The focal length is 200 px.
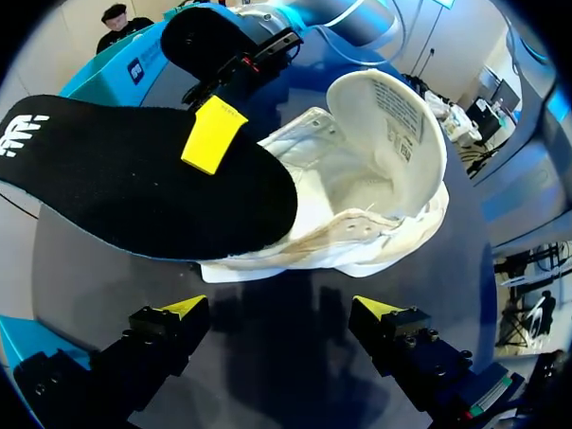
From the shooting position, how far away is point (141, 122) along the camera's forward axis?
0.074 metres

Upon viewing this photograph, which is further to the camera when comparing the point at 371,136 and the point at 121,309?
the point at 121,309

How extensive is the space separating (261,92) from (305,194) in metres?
0.231

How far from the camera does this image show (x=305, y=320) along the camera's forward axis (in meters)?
0.177

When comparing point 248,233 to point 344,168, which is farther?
point 344,168

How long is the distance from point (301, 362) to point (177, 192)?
18.7 centimetres

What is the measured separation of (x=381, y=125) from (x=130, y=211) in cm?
13.3

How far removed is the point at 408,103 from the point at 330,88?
4.5 centimetres

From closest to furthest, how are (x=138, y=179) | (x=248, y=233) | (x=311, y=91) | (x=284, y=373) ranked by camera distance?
(x=138, y=179), (x=248, y=233), (x=284, y=373), (x=311, y=91)

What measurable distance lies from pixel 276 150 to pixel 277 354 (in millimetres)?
186

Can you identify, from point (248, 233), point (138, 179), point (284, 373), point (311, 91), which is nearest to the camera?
point (138, 179)

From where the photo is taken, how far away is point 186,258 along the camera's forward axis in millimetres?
79

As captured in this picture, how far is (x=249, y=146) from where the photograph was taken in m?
0.131

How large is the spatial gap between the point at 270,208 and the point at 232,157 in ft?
0.134

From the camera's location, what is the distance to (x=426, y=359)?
3.9cm

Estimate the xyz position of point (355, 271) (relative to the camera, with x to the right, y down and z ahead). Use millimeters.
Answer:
(69, 56, 185)

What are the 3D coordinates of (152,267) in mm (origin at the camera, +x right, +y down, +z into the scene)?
(-151, 59, 186)

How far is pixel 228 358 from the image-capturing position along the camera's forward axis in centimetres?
15.7

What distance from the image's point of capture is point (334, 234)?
10.6 cm

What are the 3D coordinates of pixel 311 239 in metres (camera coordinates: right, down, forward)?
(0.014, 0.013, 0.108)

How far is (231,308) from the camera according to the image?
17.8 cm

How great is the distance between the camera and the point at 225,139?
0.334 feet

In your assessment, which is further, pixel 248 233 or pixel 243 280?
pixel 243 280
